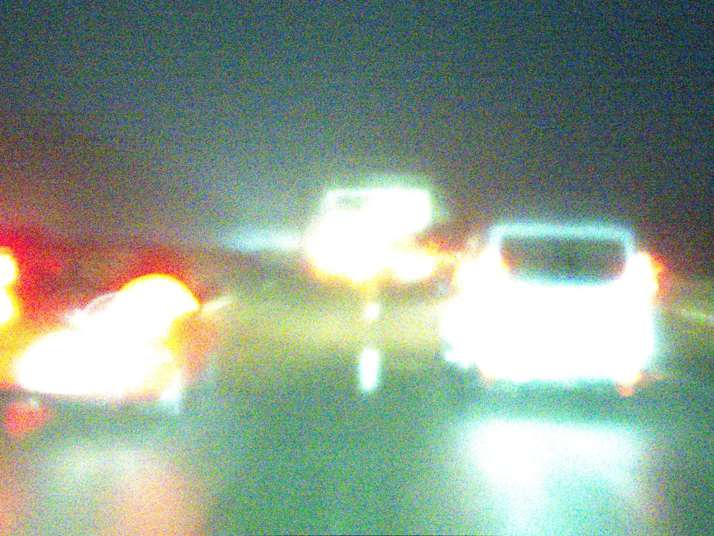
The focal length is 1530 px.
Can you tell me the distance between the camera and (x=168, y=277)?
10.7 metres

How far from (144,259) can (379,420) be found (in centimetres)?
320

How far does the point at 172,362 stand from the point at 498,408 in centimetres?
349

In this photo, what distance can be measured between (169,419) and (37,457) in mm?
949

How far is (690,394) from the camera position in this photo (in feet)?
43.2

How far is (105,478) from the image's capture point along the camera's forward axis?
1010 cm

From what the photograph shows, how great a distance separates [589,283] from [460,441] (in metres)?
1.87

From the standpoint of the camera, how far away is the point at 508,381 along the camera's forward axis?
13206 mm

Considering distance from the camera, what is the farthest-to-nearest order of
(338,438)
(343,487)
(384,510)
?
(338,438) → (343,487) → (384,510)

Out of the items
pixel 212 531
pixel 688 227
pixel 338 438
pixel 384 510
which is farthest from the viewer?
pixel 688 227

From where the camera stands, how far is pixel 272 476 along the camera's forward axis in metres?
10.2

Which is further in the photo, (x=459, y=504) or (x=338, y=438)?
(x=338, y=438)

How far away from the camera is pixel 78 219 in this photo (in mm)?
10664

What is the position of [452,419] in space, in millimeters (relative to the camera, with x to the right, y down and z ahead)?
(834, 1315, 13376)

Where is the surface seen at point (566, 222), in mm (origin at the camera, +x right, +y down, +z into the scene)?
(1832, -397, 13353)

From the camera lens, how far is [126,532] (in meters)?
8.13

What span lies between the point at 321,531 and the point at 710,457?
4.44 meters

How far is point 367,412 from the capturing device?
14.4m

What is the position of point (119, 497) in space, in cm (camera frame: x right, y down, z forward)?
(-145, 139, 934)

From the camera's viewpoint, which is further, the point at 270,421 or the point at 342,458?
the point at 270,421

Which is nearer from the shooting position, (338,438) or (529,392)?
(338,438)

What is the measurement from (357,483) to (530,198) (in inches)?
155

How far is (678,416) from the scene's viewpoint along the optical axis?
13253mm
